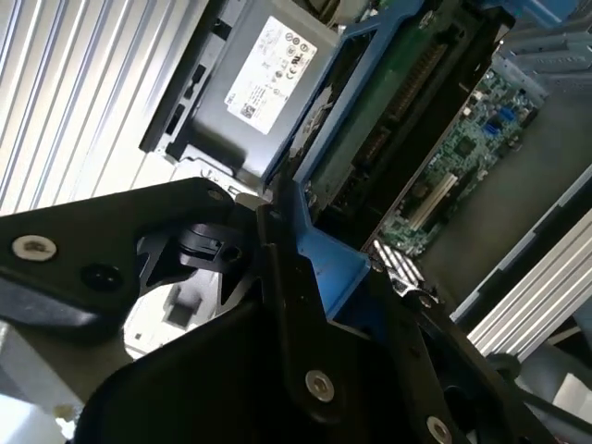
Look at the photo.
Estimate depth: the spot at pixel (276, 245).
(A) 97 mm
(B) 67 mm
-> A
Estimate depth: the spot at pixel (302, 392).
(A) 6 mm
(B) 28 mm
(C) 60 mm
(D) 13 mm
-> C
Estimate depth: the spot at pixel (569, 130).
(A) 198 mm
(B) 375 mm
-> B
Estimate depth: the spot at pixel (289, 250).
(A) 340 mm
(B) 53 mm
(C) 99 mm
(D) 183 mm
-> C
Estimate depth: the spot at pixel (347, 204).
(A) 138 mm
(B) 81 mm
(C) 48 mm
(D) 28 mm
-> A
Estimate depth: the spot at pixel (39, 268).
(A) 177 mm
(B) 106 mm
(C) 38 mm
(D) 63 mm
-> D
